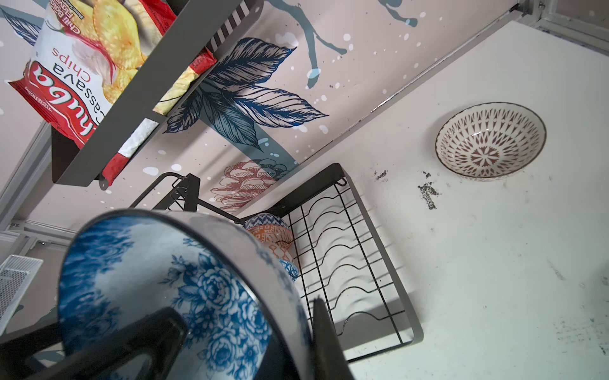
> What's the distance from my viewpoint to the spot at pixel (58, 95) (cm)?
29.8 cm
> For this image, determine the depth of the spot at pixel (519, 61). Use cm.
36.1 cm
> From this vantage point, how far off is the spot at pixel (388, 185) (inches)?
16.1 in
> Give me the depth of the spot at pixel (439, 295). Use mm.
296 mm
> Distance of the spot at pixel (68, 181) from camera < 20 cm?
no
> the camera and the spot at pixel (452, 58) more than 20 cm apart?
yes
